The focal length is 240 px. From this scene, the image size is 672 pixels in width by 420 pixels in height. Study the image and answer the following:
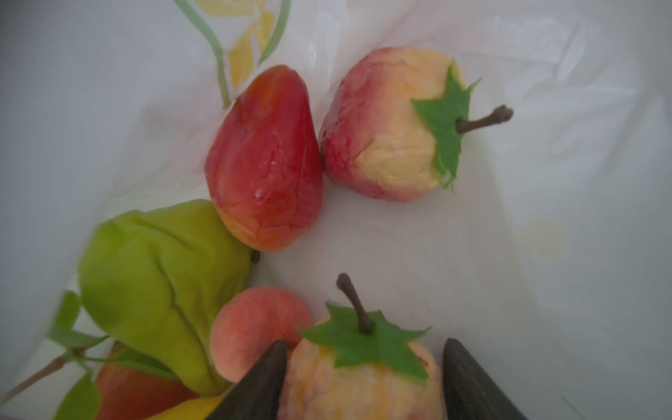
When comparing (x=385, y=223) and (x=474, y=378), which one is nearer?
(x=474, y=378)

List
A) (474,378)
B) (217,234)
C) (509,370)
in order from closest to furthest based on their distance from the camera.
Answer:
1. (474,378)
2. (509,370)
3. (217,234)

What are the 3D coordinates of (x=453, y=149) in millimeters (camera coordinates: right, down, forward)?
(38, -23, 87)

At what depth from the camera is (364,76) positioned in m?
0.090

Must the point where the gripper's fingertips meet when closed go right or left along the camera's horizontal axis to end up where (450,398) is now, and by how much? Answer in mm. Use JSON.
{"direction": "right", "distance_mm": 35}

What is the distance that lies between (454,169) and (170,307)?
0.413 feet

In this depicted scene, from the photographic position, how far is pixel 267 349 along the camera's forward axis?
0.285 ft

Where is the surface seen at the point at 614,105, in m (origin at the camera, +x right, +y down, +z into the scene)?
(0.103, -0.040, 0.092)

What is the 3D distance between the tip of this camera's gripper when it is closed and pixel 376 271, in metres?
0.036

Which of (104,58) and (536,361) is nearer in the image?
(536,361)

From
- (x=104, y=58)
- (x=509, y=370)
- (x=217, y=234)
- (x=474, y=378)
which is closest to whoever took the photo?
(x=474, y=378)

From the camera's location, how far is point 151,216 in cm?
10.6

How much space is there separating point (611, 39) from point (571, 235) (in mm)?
79

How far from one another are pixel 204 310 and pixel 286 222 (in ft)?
0.172

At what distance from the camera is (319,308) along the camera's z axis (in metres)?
0.124

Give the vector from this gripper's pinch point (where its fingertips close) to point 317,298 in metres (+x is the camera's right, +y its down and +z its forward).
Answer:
(-0.015, -0.009, 0.031)

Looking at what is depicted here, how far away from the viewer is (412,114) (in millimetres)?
82

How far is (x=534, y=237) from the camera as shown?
3.72 inches

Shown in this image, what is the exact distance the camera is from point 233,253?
0.379 ft

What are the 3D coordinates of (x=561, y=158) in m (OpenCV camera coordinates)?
(0.086, -0.021, 0.095)

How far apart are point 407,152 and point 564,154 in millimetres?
67

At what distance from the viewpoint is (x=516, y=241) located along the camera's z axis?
0.096 meters

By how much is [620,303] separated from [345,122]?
0.115 meters

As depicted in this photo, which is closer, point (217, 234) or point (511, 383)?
point (511, 383)

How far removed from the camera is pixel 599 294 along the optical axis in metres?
0.084

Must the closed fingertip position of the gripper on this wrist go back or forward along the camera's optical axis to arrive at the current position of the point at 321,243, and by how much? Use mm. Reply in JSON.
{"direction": "forward", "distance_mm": 37}

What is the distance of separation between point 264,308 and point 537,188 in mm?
122
